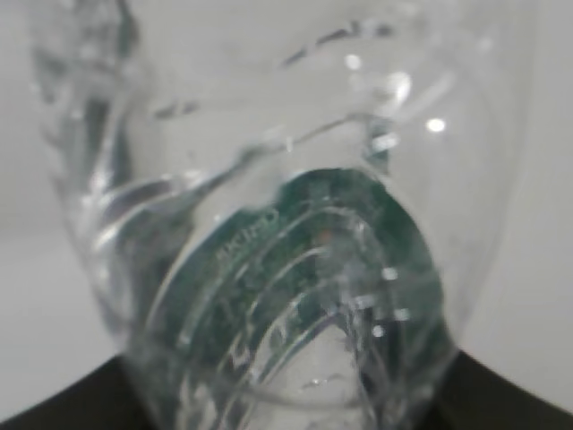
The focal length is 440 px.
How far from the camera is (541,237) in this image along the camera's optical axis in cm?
28.7

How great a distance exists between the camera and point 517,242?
0.288 metres

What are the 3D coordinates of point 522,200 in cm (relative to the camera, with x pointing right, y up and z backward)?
(15.4, -0.1, -29.1)

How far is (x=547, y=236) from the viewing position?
0.286m

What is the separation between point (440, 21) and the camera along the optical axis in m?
0.313

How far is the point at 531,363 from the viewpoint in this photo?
0.910ft

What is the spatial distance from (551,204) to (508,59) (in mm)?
102

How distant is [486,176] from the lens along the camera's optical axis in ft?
0.977

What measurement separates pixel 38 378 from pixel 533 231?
0.306m

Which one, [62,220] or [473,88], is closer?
[62,220]

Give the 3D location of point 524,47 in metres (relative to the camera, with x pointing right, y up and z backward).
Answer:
(0.160, 0.103, -0.301)

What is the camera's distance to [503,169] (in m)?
0.296

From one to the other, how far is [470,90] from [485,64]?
2.1 cm

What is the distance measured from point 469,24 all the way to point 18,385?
35.6cm

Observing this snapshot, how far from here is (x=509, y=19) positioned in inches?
12.04

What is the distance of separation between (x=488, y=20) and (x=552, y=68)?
55 mm

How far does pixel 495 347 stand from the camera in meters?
0.283

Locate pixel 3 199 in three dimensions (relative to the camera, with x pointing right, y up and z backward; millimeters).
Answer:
(-127, 0, -197)

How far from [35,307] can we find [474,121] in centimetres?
29.0
